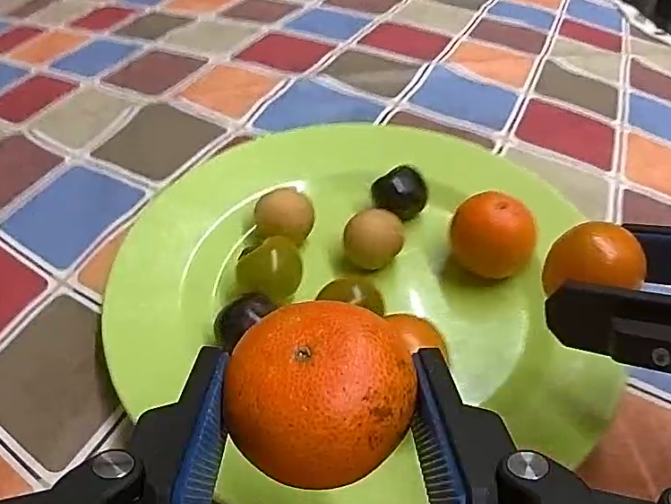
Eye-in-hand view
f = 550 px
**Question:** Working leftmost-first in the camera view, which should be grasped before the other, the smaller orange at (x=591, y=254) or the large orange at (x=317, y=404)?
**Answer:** the large orange

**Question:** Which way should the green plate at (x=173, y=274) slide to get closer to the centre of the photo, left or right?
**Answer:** right

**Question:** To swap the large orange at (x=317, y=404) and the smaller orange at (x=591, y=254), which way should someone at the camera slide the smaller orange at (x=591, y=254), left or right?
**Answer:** left

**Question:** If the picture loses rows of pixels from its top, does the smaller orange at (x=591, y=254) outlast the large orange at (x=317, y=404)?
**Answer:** no

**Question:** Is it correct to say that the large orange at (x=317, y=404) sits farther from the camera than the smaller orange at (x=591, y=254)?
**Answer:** no

